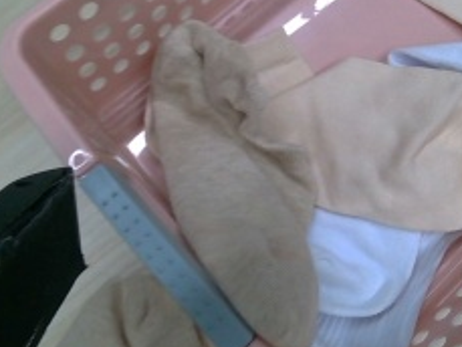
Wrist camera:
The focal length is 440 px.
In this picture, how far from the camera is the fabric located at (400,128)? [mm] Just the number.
214
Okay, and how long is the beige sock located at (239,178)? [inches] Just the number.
5.8
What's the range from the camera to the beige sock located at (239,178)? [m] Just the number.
0.201
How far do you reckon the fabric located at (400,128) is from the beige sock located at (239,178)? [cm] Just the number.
8.3
